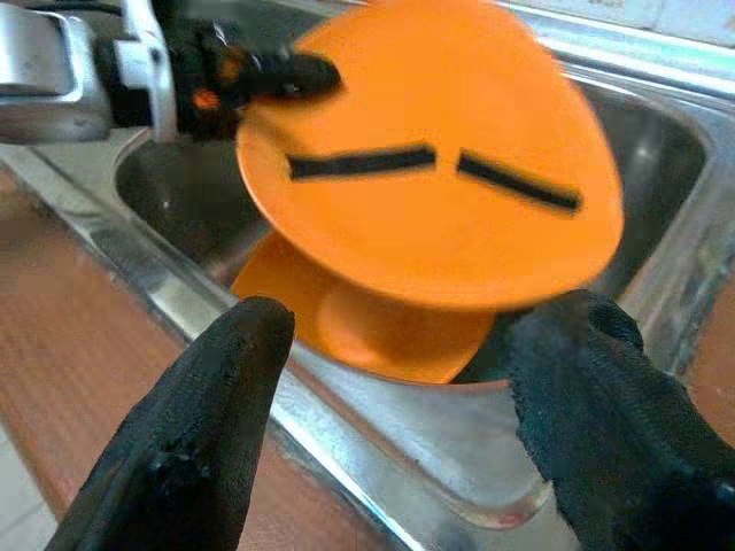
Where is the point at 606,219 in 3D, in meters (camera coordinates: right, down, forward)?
(0.126, -0.027, 0.242)

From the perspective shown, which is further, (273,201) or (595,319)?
(273,201)

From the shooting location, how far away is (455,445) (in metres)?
0.158

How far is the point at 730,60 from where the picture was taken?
0.386m

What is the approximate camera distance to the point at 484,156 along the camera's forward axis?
0.926 ft

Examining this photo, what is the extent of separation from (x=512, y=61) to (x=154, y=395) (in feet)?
0.984

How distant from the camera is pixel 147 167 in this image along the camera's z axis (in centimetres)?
35.6

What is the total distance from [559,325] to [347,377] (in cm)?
11.0

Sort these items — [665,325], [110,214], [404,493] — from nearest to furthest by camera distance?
[404,493] < [665,325] < [110,214]

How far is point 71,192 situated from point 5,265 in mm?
64

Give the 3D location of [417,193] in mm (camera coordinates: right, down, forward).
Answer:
(30, -46, 274)

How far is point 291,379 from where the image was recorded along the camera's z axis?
0.597 ft

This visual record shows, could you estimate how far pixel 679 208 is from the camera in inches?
10.86

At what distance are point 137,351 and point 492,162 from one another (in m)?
0.218

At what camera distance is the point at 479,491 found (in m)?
0.146

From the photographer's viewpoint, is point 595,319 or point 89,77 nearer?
point 595,319

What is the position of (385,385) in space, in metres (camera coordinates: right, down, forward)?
(0.007, 0.044, 0.179)

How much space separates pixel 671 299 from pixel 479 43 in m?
0.199

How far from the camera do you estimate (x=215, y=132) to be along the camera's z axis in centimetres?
27.0

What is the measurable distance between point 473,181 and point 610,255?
8.7 cm

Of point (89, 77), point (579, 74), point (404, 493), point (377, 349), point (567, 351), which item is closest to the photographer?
point (567, 351)

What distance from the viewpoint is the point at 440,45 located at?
31.0 cm

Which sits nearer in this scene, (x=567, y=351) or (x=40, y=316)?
(x=567, y=351)
